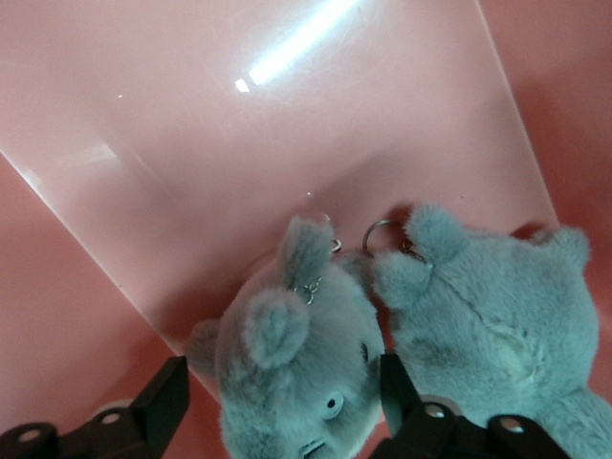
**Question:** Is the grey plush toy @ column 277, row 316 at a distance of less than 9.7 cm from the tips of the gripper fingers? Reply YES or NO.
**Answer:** YES

